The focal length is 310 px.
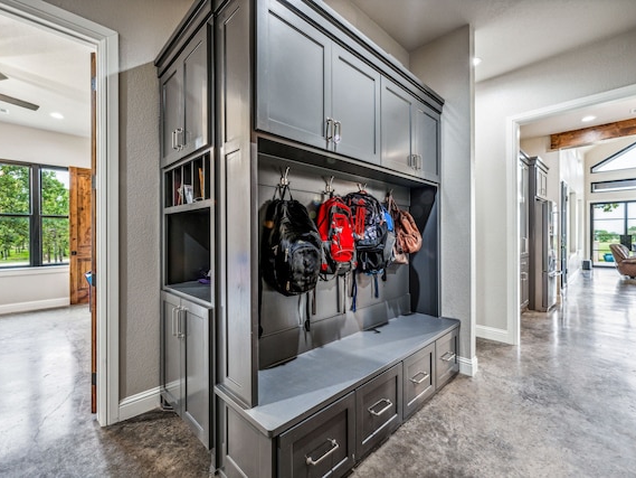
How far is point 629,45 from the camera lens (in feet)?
9.75

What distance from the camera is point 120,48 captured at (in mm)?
1951

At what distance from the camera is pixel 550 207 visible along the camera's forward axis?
16.7ft

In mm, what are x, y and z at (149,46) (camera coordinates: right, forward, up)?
(-1166, 2085, 1325)

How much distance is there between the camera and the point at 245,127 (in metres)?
1.38

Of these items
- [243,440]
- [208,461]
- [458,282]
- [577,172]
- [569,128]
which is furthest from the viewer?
[577,172]

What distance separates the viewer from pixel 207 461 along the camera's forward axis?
5.40 feet

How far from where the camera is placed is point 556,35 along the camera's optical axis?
10.0ft

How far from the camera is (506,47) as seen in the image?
10.6 ft

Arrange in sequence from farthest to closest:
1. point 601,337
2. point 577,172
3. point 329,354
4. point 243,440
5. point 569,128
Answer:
point 577,172 → point 569,128 → point 601,337 → point 329,354 → point 243,440

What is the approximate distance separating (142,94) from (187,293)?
140cm

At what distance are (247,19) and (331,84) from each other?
1.89 feet

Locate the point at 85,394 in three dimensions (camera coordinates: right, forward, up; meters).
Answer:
(-1.77, 2.28, -1.18)

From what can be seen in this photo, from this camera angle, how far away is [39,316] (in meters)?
4.45

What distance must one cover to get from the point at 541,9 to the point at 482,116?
47.8 inches

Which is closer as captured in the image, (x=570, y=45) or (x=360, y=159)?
(x=360, y=159)

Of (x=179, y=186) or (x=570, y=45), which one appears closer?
(x=179, y=186)

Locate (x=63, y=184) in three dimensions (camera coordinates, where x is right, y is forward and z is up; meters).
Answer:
(-4.47, 5.25, 0.96)

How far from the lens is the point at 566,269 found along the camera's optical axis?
6.96m

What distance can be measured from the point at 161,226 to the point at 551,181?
662cm

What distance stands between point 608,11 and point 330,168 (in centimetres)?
283

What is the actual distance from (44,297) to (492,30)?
7.07 m
